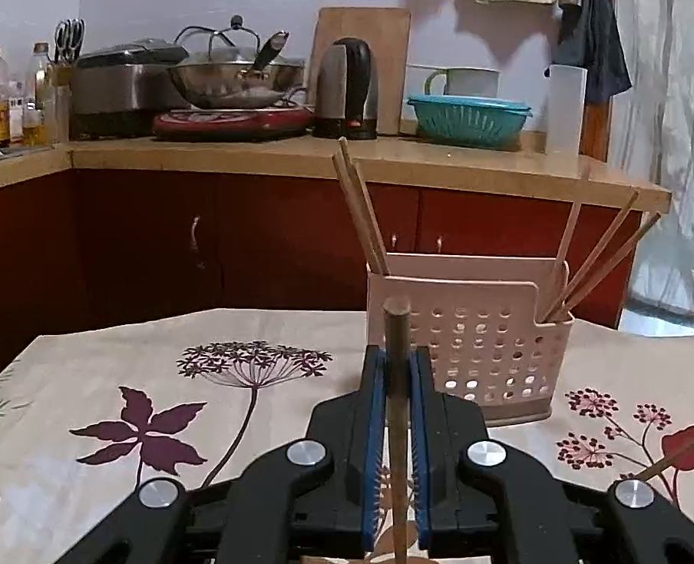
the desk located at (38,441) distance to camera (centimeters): 35
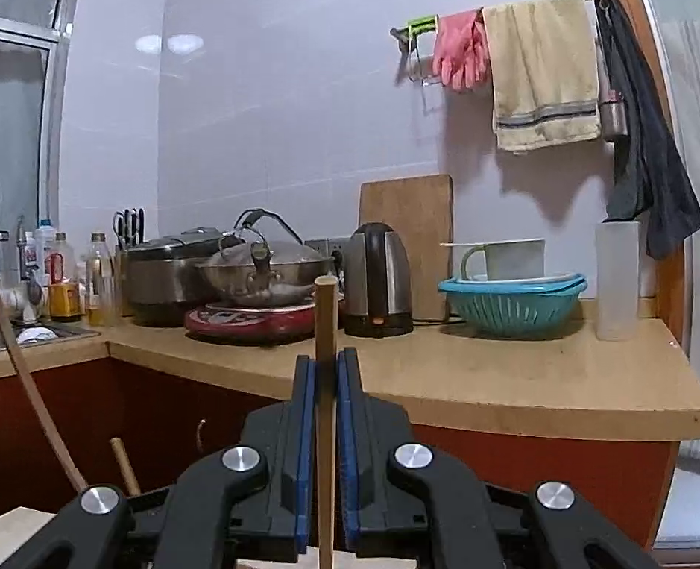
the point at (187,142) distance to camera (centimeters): 160
